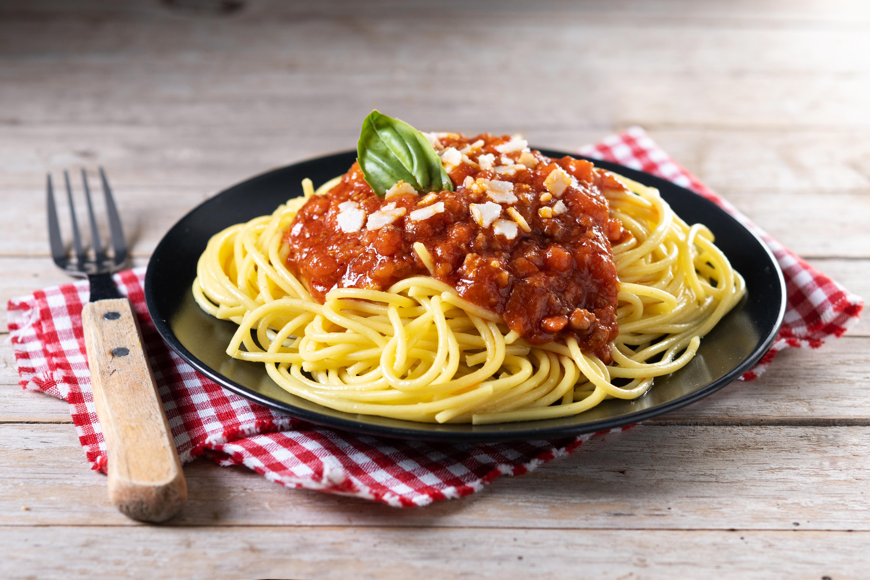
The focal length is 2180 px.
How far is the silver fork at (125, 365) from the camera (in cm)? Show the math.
Opposite edges: (67, 172), (156, 522)
True span ~ 11.3 cm
Span in the image = sqrt((156 - 67)**2 + (522 - 172)**2) = 361 px
Distance from the camera = focal length * true span / span in the image = 2180 * 11.3 / 361 = 68.2 cm
